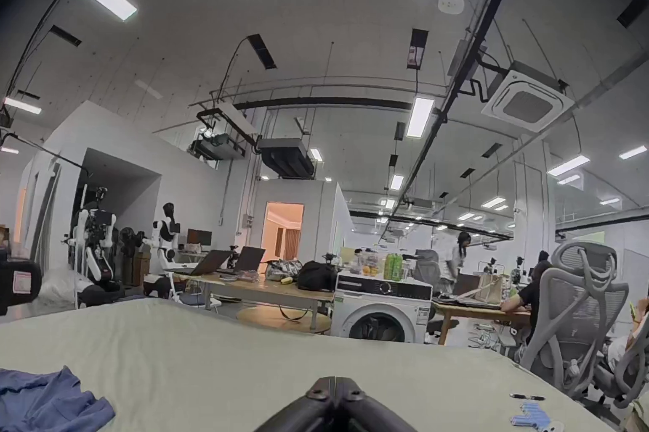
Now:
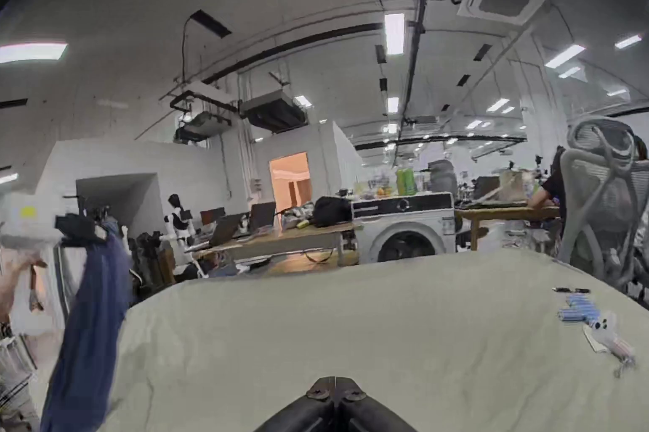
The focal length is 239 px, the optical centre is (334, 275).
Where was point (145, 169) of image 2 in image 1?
[152, 167]
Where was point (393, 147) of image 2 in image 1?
[385, 221]
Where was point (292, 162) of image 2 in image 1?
[288, 209]
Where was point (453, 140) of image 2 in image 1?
[443, 227]
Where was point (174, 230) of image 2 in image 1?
[159, 238]
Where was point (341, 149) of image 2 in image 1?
[337, 211]
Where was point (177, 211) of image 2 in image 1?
[167, 221]
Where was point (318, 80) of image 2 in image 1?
[336, 140]
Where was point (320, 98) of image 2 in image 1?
[332, 158]
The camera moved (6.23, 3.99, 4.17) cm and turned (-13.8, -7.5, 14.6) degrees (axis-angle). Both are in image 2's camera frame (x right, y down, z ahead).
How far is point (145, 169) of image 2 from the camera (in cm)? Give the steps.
In image 1: (152, 167)
Lens distortion: too large to triangulate
Depth by eye: about 353.0 cm
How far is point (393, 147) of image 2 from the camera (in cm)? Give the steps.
In image 1: (385, 221)
Lens distortion: too large to triangulate
Depth by eye: about 725.8 cm
